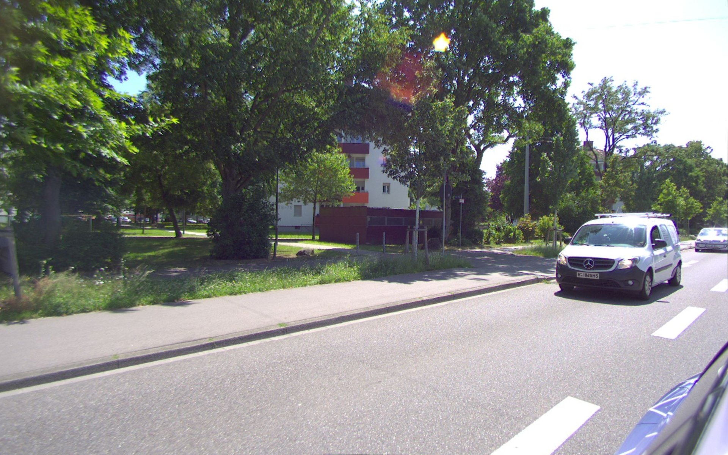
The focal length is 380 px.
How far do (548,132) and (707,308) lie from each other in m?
33.6

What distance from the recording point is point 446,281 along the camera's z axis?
9305mm

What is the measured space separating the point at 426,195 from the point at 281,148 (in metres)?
22.4

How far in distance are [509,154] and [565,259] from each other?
35.3 metres

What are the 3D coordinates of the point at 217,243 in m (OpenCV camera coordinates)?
(-5.05, 0.69, 13.42)

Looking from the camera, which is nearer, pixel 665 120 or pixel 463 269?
pixel 463 269

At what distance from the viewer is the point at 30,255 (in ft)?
29.9

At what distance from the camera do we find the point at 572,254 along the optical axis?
8536 millimetres

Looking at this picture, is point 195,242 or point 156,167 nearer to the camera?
point 195,242

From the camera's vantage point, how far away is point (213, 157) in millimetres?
12268

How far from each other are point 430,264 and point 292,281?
524cm

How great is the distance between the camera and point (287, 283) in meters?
8.50

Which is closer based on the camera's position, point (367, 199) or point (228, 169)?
point (228, 169)

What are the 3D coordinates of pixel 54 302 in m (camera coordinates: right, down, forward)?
(-4.74, 1.18, 5.84)

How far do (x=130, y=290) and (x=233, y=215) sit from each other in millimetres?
7102

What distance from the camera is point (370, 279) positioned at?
30.6 feet

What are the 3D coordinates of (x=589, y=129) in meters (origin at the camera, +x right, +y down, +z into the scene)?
(23.86, -9.29, 38.98)

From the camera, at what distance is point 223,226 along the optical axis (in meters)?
13.3

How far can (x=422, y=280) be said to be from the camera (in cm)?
933

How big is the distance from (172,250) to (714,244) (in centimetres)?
3079

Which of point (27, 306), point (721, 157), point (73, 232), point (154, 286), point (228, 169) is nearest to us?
point (27, 306)

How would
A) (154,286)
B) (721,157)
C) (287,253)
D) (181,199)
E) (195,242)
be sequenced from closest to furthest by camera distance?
(154,286) < (287,253) < (195,242) < (181,199) < (721,157)

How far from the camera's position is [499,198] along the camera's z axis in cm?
4950
